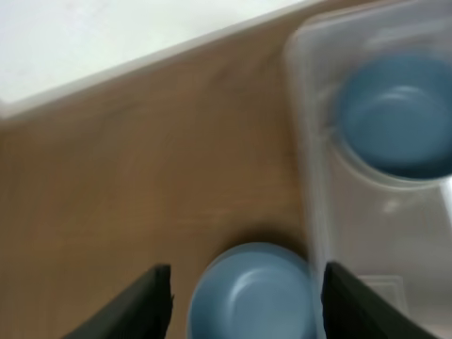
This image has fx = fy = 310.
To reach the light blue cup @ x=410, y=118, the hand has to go right.
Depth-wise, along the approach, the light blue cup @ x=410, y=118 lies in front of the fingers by 30.1cm.
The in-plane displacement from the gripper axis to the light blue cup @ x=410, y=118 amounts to 21.5cm to the right and 3.7cm down.
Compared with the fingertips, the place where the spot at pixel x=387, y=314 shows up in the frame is lower.
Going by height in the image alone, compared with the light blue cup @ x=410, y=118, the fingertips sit lower.
